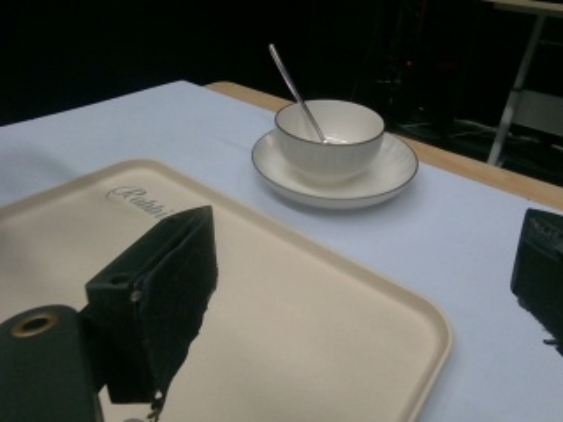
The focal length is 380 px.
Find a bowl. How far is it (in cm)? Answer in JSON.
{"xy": [328, 162], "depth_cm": 36.3}
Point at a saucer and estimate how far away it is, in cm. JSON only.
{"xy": [380, 190], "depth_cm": 40.2}
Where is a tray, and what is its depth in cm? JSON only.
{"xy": [322, 343], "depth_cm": 25.6}
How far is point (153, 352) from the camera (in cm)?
6.9
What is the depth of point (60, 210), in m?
0.355
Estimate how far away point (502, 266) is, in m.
0.333
